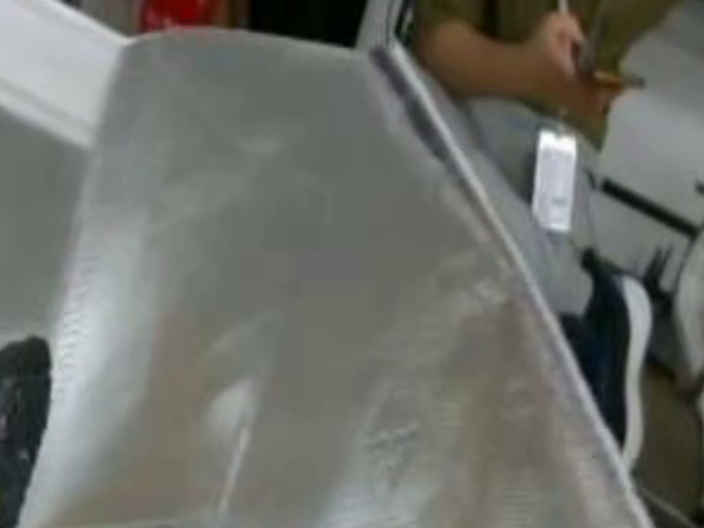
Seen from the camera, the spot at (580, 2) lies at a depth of 1.456 m.
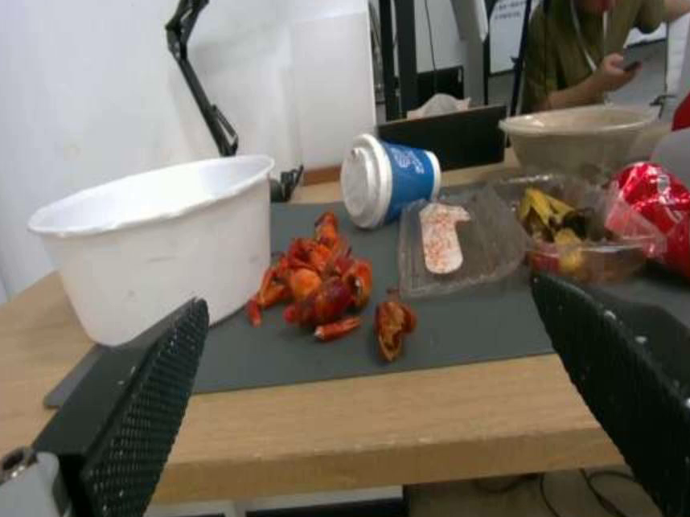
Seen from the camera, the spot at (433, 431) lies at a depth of 0.220 m.
